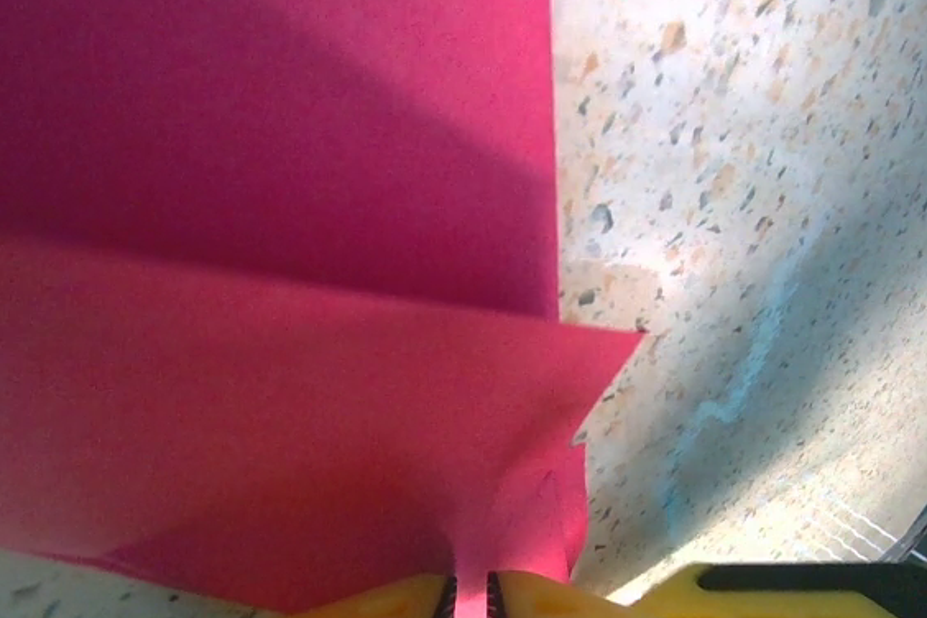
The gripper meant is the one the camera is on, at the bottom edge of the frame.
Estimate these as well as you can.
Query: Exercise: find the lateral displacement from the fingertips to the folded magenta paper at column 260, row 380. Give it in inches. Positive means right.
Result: -0.7
